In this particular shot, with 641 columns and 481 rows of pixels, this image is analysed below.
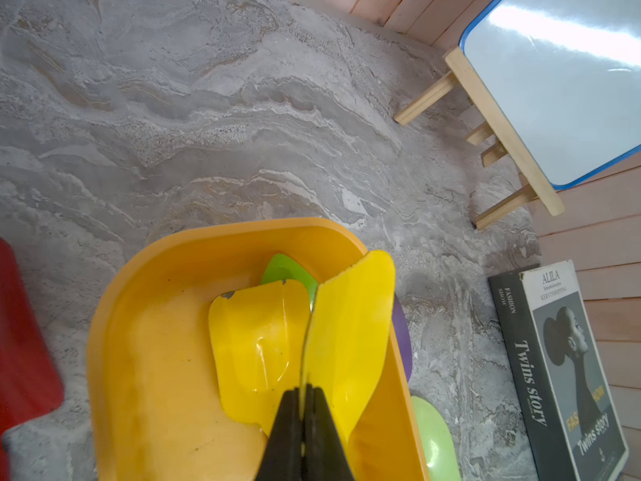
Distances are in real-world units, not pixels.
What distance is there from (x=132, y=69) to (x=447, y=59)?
280mm

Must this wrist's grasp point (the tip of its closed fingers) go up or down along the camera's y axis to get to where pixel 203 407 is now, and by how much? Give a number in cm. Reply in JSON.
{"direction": "down", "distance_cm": 4.9}

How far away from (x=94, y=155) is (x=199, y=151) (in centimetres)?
6.6

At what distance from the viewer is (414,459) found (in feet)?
0.574

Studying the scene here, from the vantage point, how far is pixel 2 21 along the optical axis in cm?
15.3

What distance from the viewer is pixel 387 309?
0.116 meters

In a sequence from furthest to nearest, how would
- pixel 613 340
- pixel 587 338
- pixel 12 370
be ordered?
1. pixel 613 340
2. pixel 587 338
3. pixel 12 370

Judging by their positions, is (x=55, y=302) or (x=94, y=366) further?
(x=55, y=302)

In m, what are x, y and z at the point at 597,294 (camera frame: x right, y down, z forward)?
(0.470, 0.087, 0.493)

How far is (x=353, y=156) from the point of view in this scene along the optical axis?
29.2 centimetres

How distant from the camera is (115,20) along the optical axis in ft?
0.619

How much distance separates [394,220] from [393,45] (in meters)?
0.237

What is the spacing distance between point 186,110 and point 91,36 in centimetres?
7.1

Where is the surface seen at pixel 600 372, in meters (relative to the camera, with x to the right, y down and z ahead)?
(0.409, 0.181, 0.421)

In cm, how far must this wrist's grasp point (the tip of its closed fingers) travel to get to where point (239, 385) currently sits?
9.2

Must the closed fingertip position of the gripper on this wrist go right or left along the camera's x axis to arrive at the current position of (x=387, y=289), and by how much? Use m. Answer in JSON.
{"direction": "right", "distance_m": 0.034}

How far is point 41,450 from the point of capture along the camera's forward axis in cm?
12.6

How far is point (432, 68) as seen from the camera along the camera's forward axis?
1.385 feet

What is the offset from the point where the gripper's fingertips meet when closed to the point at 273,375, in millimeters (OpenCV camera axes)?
(-25, 33, 84)

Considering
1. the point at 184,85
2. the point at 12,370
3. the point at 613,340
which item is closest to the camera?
the point at 12,370

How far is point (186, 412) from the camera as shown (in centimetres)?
16.1

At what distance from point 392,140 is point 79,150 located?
0.988 ft

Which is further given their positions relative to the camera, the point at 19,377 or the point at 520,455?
the point at 520,455

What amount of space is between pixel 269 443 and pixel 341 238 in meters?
0.129

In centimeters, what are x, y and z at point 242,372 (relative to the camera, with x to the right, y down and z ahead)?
(-5.0, 8.0, 16.8)

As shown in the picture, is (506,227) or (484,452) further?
(506,227)

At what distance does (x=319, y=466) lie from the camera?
0.060 m
